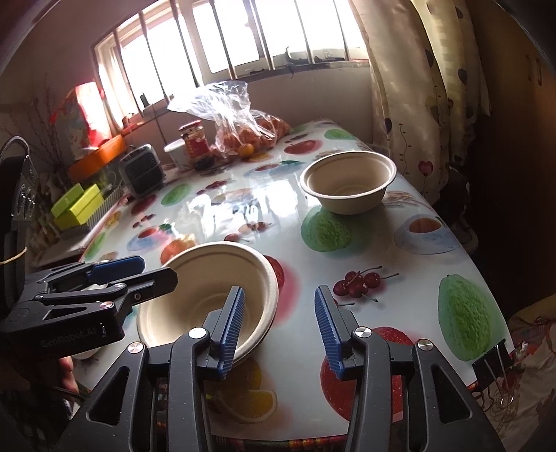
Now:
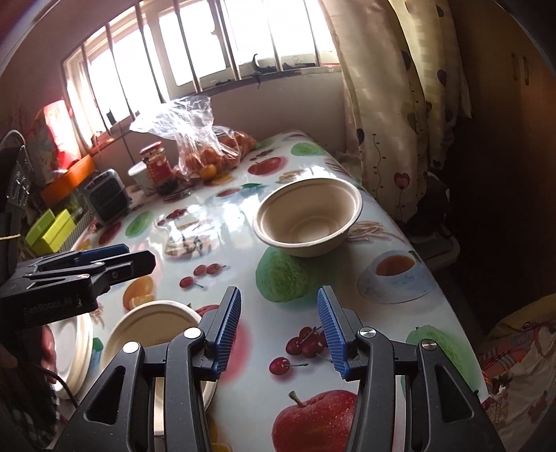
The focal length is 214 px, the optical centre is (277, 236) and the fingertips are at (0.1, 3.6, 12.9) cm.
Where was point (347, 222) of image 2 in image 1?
[385, 181]
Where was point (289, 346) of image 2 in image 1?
[336, 287]
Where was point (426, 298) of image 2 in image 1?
[453, 252]
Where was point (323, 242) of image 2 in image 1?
[364, 195]
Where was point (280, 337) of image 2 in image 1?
[327, 280]
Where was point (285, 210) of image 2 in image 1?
[326, 178]
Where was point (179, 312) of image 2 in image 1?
[235, 251]
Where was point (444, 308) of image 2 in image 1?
[469, 263]
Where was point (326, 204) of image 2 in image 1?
[363, 174]
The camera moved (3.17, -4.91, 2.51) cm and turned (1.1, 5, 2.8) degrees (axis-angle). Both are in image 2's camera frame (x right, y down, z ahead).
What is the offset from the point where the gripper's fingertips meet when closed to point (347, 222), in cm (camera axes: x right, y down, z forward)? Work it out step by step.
Match in image 1: (385, 181)
Lens distortion: too large to triangulate
Estimated depth: about 20.2 cm
Right of the camera: about 6.9 cm
Down from the camera: about -1.4 cm
From the fingertips = (right, down, depth) - fingertips = (6.9, -1.4, 20.2) - (0.1, 3.6, 12.9) = (6.8, -5.0, 7.3) cm
Would the fingertips close on that exact spot? no
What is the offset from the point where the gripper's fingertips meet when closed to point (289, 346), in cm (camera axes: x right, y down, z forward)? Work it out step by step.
Match in image 1: (336, 287)
Lens distortion: too large to triangulate
Estimated depth: about 17.9 cm
Right of the camera: about 1.1 cm
Down from the camera: about 10.1 cm
From the fingertips = (right, down, depth) - fingertips = (1.1, 10.1, 17.9) - (0.1, 3.6, 12.9) = (1.0, 6.5, 5.0) cm
Would the fingertips close on that exact spot? no
